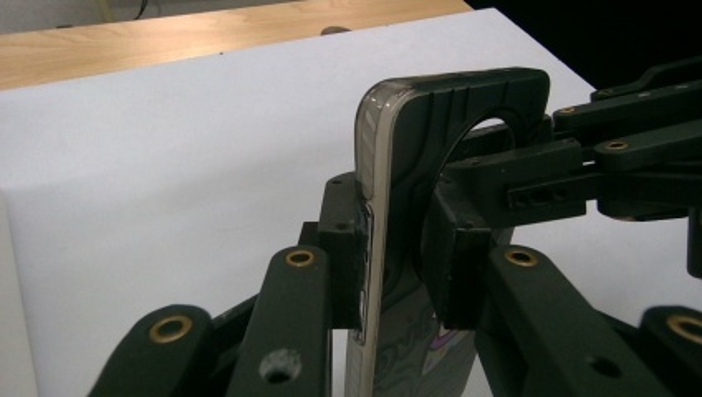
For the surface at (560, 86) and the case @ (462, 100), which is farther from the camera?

The surface at (560, 86).

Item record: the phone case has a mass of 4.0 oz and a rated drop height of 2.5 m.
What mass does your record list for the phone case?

4.0 oz

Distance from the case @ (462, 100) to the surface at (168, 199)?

0.222 m.

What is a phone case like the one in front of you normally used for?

It is used to protect a phone from knocks and scratches.

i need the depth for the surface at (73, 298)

0.199 m.

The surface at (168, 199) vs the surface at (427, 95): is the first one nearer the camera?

No.

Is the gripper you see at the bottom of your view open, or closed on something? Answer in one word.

Closed

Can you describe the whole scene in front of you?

My black jaws are gripping an upright phone case that is dark with a greyish, translucent edge and a round opening. Another black mechanical arm reaches in from the right. Below is a white surface, with a strip of light wood behind it.

